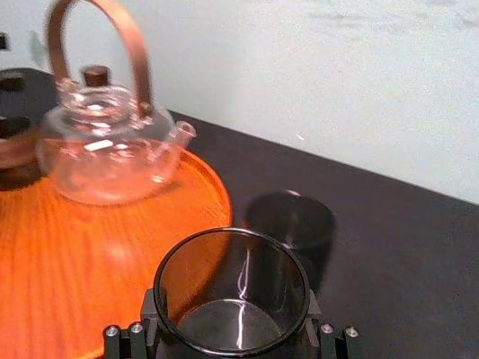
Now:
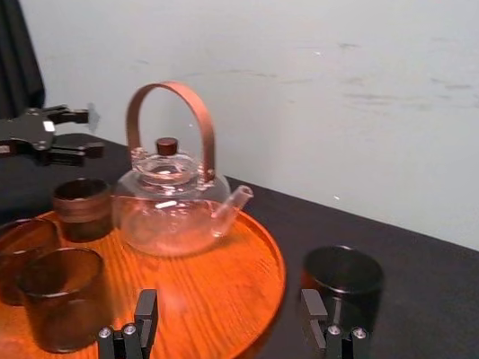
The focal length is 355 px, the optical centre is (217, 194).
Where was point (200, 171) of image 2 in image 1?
[133, 105]
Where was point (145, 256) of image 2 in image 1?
[76, 205]
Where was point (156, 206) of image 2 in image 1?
[87, 148]
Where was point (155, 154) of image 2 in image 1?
[84, 86]
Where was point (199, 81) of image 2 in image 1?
[149, 1]
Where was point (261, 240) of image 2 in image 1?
[212, 185]
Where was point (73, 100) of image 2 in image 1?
[13, 28]
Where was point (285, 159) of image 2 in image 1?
[245, 94]
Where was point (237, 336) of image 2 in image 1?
hidden
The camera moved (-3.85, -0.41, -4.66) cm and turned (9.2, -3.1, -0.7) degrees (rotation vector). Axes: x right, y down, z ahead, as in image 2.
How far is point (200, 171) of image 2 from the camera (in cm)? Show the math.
Same point in image 1: (133, 105)
Lens distortion: small
Corrected for the turn = (133, 105) rotated by (-9.2, 3.1, 0.7) degrees = (156, 164)
Disparity in x = 156 − 200 = -44 px
Pixels from centre = 156 − 217 = -61 px
Depth = (focal length × move right − pixels from centre × move ahead) ÷ disparity = (355 × (-3.85) − (-61) × (-4.66)) ÷ (-44) = (-1366.75 − 284.26) ÷ (-44) = -1651.01 ÷ (-44) = 37.5 cm
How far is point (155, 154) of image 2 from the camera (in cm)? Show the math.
Same point in image 1: (84, 86)
Lens distortion: small
Corrected for the turn = (84, 86) rotated by (-9.2, 3.1, 0.7) degrees = (111, 146)
Disparity in x = 111 − 155 = -44 px
Pixels from centre = 111 − 217 = -106 px
Depth = (focal length × move right − pixels from centre × move ahead) ÷ disparity = (355 × (-3.85) − (-106) × (-4.66)) ÷ (-44) = (-1366.75 − 493.96) ÷ (-44) = -1860.71 ÷ (-44) = 42.3 cm
